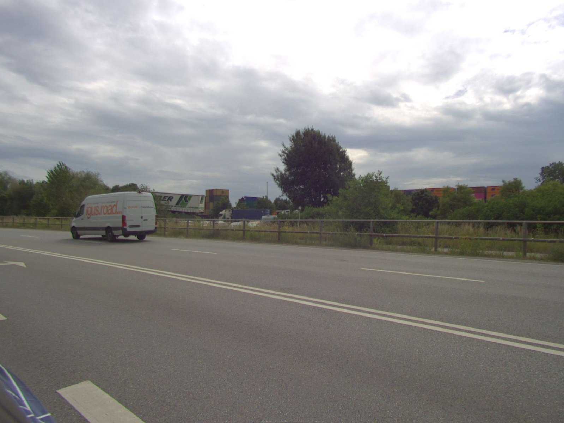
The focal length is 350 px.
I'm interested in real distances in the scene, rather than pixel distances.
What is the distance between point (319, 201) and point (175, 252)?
29.3m

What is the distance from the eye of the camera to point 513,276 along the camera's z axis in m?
7.71

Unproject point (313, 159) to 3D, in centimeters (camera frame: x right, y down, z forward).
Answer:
(389, -615, 4288)

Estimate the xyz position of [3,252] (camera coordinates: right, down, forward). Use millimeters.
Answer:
(-11670, 1672, 15199)

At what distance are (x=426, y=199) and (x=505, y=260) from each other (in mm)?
56646

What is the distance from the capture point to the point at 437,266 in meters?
9.25

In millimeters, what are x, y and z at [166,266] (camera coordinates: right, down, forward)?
(-3343, 1560, 10351)

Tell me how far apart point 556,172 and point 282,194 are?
3315 centimetres

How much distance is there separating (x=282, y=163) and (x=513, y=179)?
88.6 ft

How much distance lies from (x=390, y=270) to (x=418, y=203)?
58754 mm

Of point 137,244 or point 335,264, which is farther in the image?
point 137,244

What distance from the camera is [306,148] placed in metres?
43.3

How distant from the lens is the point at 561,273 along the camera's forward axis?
811 centimetres

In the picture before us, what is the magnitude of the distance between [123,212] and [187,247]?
4.97 metres

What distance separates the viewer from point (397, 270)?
29.0 ft

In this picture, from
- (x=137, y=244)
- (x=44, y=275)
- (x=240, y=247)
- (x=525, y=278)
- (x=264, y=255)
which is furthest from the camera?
(x=137, y=244)

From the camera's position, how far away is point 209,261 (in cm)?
1135

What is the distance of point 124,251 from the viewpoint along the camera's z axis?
1502cm

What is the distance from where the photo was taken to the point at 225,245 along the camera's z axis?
16879 mm

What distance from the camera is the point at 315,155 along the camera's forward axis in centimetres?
4310

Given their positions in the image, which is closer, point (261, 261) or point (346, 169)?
point (261, 261)

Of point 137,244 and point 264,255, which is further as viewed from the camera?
point 137,244

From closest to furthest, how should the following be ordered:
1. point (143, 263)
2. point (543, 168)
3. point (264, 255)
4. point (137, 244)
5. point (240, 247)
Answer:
1. point (143, 263)
2. point (264, 255)
3. point (240, 247)
4. point (137, 244)
5. point (543, 168)
